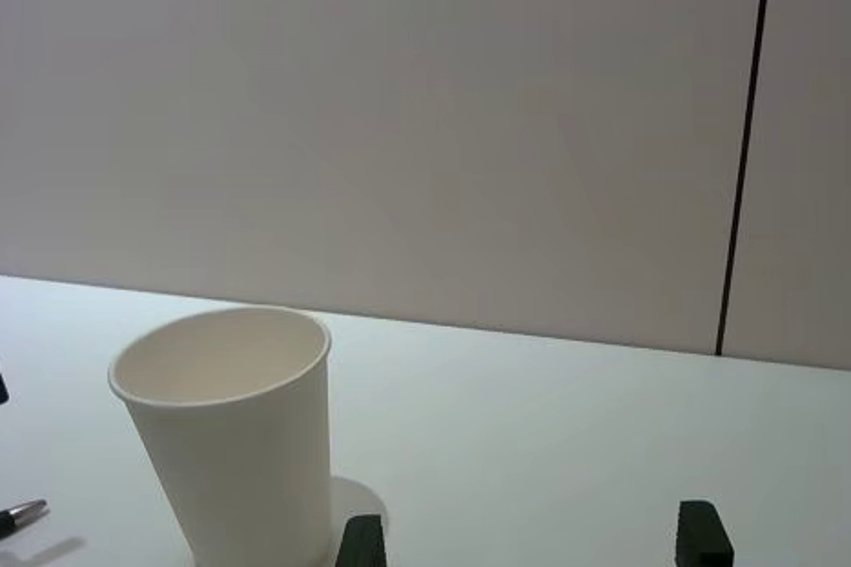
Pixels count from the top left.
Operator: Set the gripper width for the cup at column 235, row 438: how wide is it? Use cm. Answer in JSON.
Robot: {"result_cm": 7}
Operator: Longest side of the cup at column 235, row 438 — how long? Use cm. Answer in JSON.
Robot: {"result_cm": 13}
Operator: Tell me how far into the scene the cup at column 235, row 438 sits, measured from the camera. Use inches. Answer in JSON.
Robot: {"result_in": 11}
